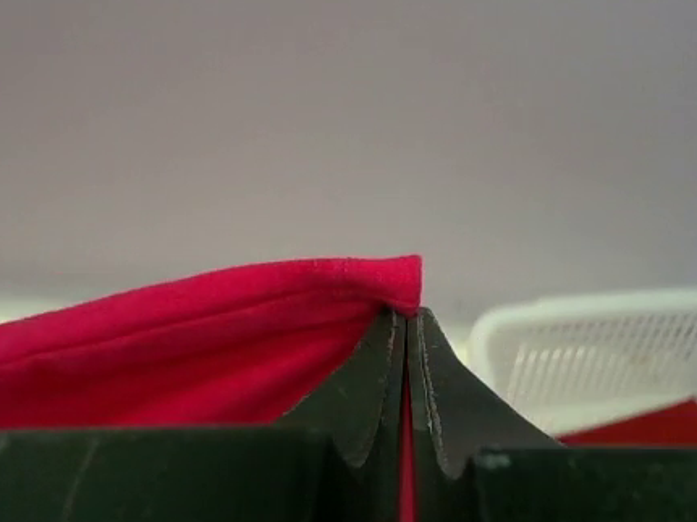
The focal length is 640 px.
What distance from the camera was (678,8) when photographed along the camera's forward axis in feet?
1.134

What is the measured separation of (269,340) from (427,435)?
0.262ft

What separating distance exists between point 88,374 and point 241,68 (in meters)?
0.275

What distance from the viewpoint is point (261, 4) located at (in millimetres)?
355

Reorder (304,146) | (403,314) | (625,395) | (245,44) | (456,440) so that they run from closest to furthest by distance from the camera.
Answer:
1. (456,440)
2. (403,314)
3. (245,44)
4. (304,146)
5. (625,395)

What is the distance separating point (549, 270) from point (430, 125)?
0.190 metres

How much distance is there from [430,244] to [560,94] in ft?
0.536

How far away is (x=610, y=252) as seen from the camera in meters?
0.512

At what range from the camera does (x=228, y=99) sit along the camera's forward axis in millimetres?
405

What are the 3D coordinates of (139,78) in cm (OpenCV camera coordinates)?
(-12.5, -11.0, 39.4)

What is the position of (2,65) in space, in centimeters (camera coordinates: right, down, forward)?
(-20.3, -11.5, 39.0)

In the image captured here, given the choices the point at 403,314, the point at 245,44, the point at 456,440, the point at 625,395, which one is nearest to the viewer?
the point at 456,440

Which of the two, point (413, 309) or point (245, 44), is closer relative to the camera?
point (413, 309)

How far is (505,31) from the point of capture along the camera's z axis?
0.361 meters

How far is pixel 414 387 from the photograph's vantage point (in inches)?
3.77

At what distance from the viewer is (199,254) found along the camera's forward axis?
0.522m

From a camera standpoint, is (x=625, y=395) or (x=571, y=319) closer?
(x=571, y=319)

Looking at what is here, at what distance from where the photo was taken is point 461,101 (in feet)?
1.313

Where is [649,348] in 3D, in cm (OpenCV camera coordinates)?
(24.3, 7.1, 49.2)

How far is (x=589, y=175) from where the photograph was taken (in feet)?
1.466

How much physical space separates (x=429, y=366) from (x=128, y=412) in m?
0.086

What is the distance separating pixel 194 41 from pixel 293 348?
0.911ft

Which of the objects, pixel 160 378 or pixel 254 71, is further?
pixel 254 71
